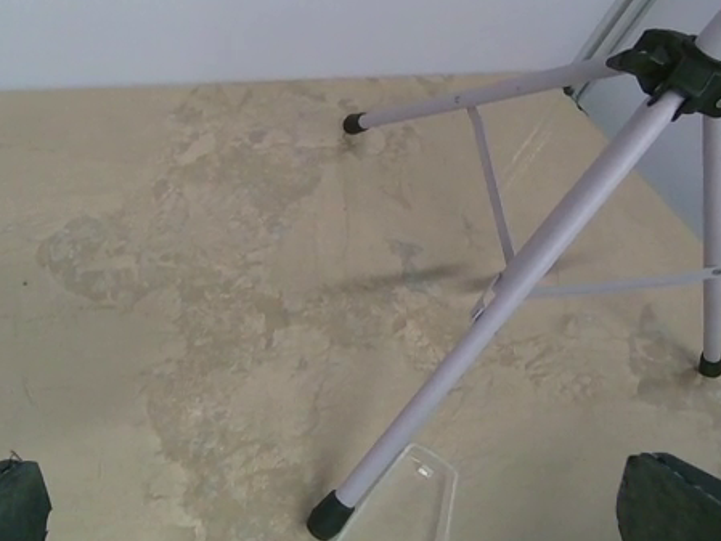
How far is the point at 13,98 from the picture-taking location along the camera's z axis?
0.49 metres

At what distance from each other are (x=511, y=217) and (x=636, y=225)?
16.4 cm

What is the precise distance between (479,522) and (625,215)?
1.366 feet

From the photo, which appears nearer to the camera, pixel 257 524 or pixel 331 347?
pixel 257 524

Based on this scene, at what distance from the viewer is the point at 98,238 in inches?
17.28

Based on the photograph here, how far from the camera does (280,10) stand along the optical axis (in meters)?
0.56

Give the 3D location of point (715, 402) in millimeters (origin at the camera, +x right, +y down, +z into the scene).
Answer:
(307, 114, 558)

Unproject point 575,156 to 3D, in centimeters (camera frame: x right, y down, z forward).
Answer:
(24.6, -13.1, 73.3)

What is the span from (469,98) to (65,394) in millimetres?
338

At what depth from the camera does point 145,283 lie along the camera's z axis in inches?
16.90

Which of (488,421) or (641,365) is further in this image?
(641,365)

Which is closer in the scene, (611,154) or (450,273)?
(611,154)

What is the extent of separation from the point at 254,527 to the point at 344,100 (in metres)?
0.44

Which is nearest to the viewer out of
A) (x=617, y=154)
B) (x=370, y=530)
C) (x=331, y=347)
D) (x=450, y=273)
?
(x=617, y=154)

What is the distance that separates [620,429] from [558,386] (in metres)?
0.06

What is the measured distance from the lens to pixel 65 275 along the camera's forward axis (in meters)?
0.41

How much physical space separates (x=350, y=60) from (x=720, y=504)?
2.092 feet

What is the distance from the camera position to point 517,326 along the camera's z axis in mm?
530

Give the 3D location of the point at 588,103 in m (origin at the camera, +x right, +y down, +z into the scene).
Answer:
(0.311, -0.228, 0.875)

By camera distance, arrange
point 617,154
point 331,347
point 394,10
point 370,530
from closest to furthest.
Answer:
point 617,154, point 370,530, point 331,347, point 394,10

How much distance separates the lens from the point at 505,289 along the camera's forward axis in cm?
34.5

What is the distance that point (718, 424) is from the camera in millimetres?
542

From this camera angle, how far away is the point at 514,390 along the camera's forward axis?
486 mm
